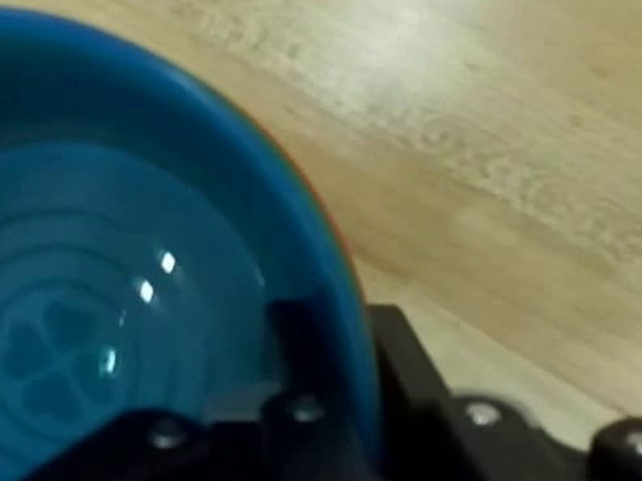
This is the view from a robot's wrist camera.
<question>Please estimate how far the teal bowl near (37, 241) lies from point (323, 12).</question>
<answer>3.5 in</answer>
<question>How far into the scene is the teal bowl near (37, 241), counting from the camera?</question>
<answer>7.2 in</answer>
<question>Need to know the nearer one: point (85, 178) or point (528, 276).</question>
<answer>point (85, 178)</answer>
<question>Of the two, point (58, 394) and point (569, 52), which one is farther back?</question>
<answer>point (569, 52)</answer>
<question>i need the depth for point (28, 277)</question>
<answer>7.3 in</answer>
